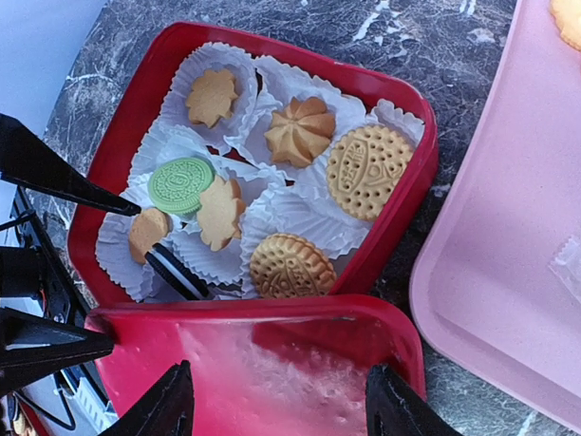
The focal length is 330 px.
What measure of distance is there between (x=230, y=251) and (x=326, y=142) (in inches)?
3.14

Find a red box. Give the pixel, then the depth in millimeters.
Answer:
(113,169), 208 millimeters

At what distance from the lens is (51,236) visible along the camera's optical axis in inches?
12.98

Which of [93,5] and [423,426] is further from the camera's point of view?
[93,5]

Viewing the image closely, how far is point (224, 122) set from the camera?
0.202 m

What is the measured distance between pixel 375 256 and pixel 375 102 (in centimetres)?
8.0

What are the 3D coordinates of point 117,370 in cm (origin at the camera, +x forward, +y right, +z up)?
(15.1, -9.7, -8.6)

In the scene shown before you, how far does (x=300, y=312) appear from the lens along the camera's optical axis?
0.339 ft

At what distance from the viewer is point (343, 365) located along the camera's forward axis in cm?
10.0

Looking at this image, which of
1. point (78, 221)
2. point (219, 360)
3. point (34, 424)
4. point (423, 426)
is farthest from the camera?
point (34, 424)

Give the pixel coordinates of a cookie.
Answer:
(571, 12)

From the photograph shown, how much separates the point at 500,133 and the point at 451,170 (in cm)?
3.3

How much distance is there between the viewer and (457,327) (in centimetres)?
13.9

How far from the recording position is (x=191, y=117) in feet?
0.693

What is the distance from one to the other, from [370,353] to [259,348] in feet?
0.132

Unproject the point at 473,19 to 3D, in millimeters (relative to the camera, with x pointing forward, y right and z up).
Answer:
(149, 110, 118)

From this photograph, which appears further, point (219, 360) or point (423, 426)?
point (219, 360)

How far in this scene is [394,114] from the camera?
14.8 cm

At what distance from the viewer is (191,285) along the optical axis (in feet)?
0.568
